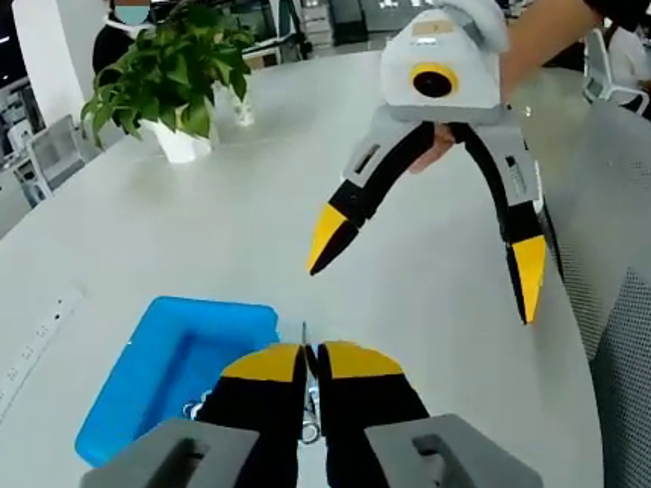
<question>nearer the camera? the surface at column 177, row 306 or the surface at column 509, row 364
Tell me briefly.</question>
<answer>The surface at column 509, row 364, it seems.</answer>
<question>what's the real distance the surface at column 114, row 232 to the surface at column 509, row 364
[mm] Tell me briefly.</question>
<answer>About 576 mm, straight-line.</answer>
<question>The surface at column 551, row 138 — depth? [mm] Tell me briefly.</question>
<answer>It's about 2021 mm away.</answer>
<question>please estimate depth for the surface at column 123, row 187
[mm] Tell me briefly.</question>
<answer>About 614 mm from the camera.</answer>
